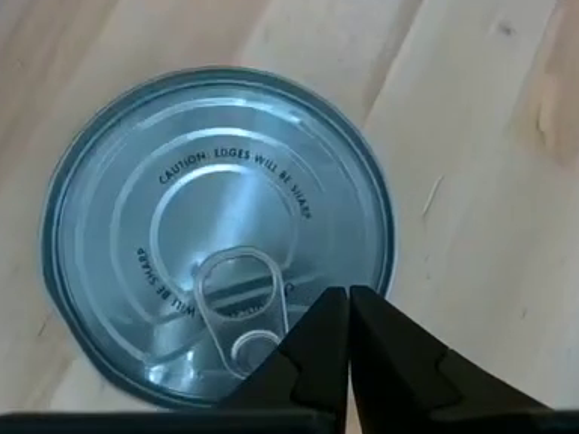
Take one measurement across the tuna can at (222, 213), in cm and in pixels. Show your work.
Physical size ~ 8.8 cm
Edge pixels: (64, 317), (354, 127)
Size in pixels = sqrt((354 - 64)**2 + (317 - 127)**2) = 347 px
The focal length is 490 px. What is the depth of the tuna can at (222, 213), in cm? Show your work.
Distance from the camera = focal length * physical size / size in pixels = 490 * 8.8 / 347 = 12.4 cm
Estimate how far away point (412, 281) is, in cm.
15.4
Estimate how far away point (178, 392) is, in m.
0.119
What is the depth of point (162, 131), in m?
0.126
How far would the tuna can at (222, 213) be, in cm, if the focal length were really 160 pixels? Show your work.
Distance from the camera = focal length * physical size / size in pixels = 160 * 8.8 / 347 = 4.1 cm
